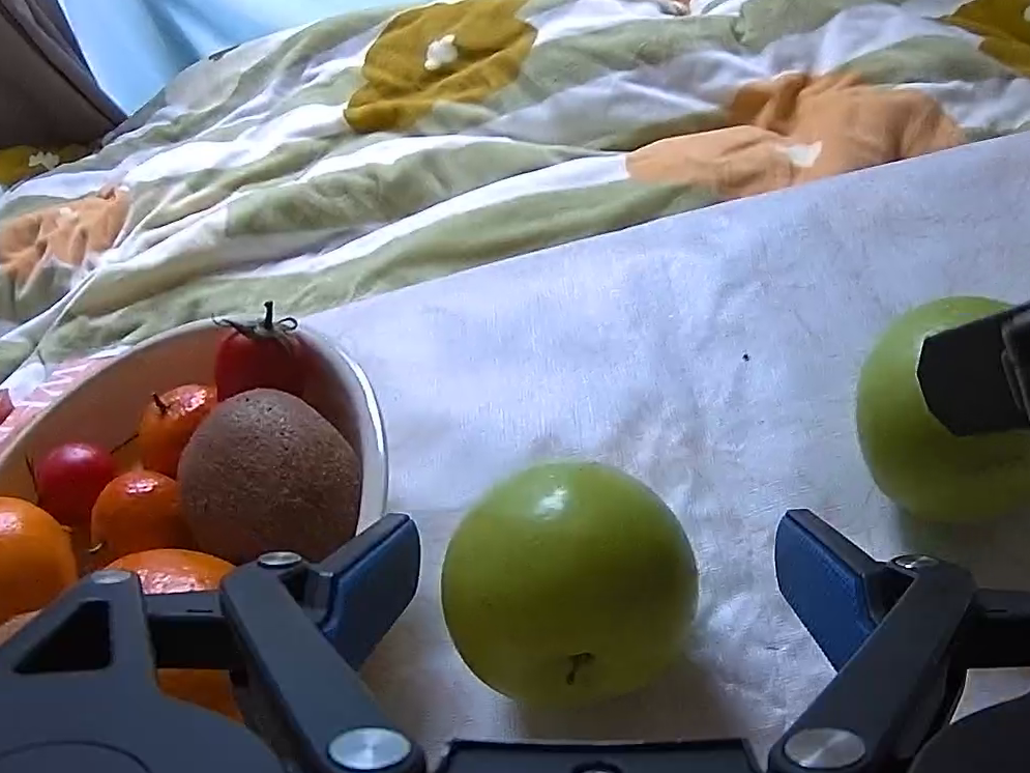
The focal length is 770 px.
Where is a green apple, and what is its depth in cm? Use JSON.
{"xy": [570, 571], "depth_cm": 14.0}
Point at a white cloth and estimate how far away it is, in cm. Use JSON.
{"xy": [692, 350], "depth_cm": 24.0}
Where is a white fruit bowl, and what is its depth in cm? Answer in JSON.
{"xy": [99, 411], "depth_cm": 25.5}
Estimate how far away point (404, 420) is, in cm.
24.7
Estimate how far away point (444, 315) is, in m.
0.283
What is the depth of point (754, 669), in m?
0.163
